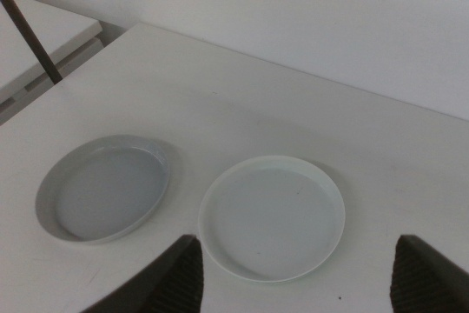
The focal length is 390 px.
1. Sideways distance, fingertips to the white bowl at (x=271, y=216)?
0.7 in to the left
2. tcp to the white bowl at (x=271, y=216) along the approach axis, how far
~14.1 in
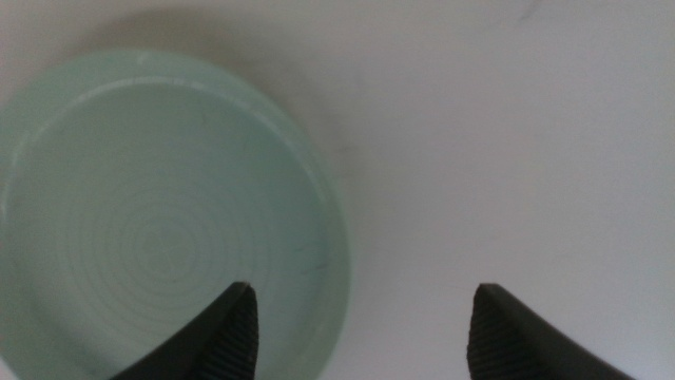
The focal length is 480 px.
3. Sideways distance, fingertips to the green bowl at (x=158, y=221)?
3.6 in to the left
4. tcp to the green bowl at (x=158, y=221) along the approach axis, how far
~4.1 in
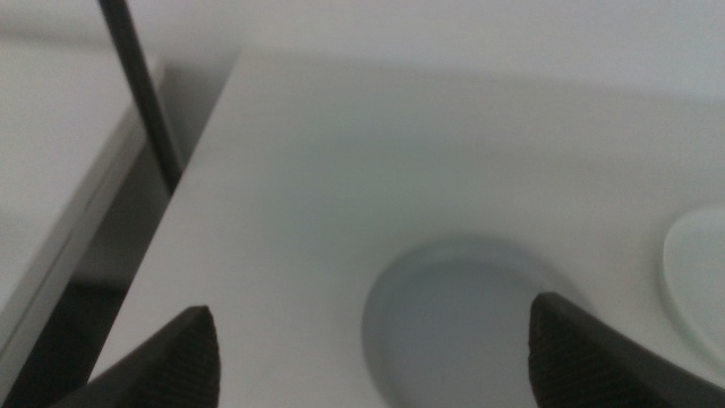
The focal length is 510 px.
5. Sideways distance, fingertips to the grey bowl at (x=460, y=317)?
2.9 in to the right
6. tcp to the grey bowl at (x=460, y=317) along the approach axis, how far
~9.6 in
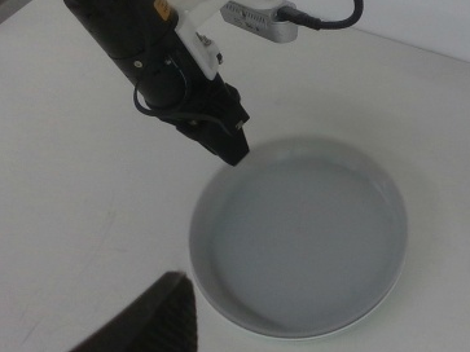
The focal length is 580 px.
7. Sideways distance, fingertips to the grey bowl at (x=302, y=233)?
0.5 in to the left
8. tcp to the grey bowl at (x=302, y=233) along the approach axis, how far
~14.2 in
